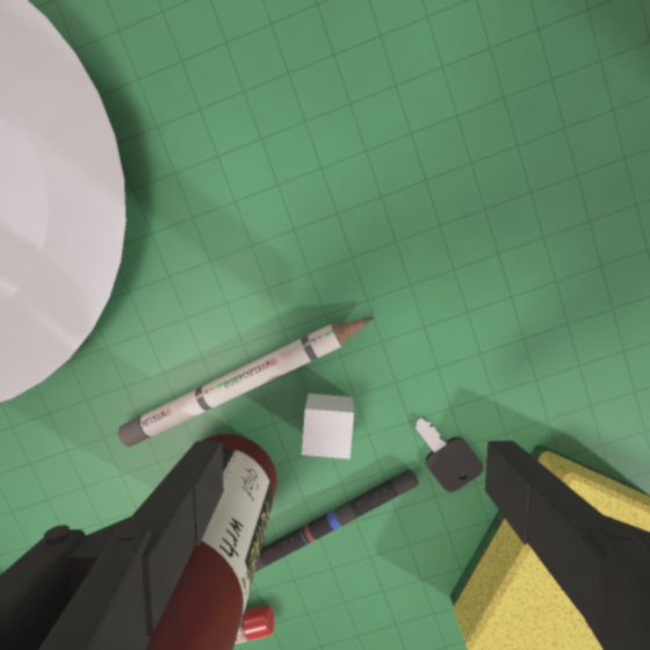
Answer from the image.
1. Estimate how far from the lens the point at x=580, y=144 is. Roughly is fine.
It's about 7 in away.
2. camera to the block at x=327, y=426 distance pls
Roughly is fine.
It's about 7 in away.
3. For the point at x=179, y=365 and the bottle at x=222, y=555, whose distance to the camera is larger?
The point at x=179, y=365 is further.
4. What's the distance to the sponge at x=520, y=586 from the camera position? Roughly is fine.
That's 7 in.
